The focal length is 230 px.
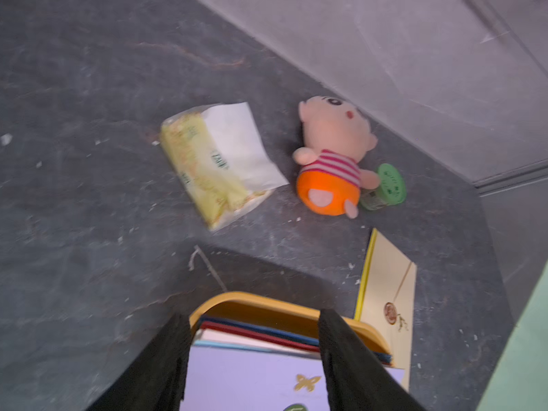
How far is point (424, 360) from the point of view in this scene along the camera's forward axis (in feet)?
1.304

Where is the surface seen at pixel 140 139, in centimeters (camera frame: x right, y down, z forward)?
(-15.8, -7.4, 25.8)

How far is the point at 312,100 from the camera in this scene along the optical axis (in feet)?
1.123

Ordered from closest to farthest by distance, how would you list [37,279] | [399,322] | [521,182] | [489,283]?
[37,279]
[399,322]
[489,283]
[521,182]

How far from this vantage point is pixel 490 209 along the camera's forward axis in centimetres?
70.3

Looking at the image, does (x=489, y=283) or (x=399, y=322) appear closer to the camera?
(x=399, y=322)

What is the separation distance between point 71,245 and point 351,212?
0.320 meters

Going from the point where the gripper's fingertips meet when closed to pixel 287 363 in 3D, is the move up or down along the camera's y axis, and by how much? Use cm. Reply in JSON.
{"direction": "down", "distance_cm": 7.9}

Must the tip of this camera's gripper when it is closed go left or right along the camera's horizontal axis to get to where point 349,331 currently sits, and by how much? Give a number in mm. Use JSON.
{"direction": "right", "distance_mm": 35}

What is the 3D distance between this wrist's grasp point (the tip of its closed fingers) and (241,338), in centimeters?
10.1

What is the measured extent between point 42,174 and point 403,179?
610 mm

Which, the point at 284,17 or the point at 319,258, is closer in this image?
the point at 319,258

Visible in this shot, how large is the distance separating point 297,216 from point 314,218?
0.108 ft

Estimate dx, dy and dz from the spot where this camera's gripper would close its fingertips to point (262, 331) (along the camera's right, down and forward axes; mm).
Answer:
(-2, 52, 101)

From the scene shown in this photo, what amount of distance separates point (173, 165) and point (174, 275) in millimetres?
120

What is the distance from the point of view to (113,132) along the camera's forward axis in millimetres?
244

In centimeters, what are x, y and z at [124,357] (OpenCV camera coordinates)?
(-13.4, 12.7, 19.9)

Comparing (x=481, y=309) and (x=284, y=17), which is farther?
(x=481, y=309)

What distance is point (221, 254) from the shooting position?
271 mm

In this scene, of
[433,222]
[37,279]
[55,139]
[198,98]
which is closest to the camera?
[37,279]

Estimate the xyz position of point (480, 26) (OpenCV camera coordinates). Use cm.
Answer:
(35.2, -28.7, 41.5)

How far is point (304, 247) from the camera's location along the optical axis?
33.8 centimetres

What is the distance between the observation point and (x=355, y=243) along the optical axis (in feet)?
1.299

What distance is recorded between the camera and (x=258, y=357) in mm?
188

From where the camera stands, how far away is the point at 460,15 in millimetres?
401

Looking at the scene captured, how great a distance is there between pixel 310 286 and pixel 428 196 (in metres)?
0.414

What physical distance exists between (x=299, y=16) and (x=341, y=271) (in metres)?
0.414
